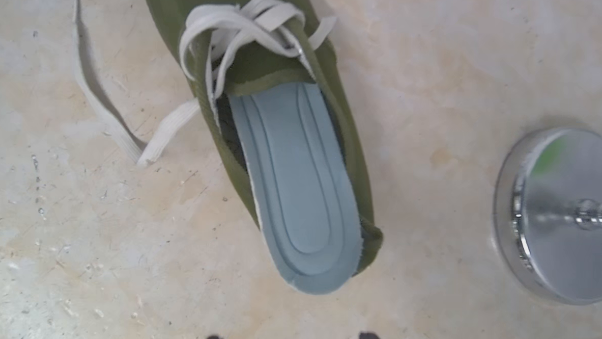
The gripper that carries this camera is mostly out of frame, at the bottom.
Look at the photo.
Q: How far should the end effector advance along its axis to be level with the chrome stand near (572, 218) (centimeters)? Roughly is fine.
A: 17 cm or so.
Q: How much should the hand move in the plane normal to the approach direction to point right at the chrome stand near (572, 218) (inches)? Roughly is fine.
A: Move 9 in to the right and 4 in down.
